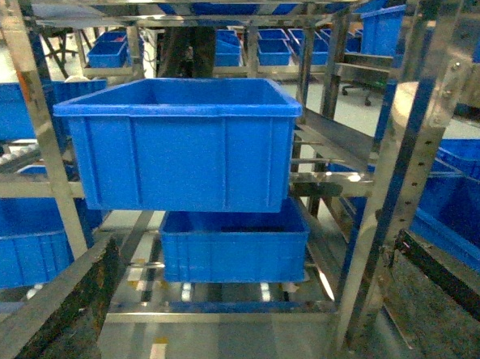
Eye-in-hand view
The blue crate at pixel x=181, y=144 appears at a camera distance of 0.473 metres.
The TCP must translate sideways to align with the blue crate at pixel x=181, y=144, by 0.075 metres to the left.
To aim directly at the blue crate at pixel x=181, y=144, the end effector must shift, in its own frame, down.
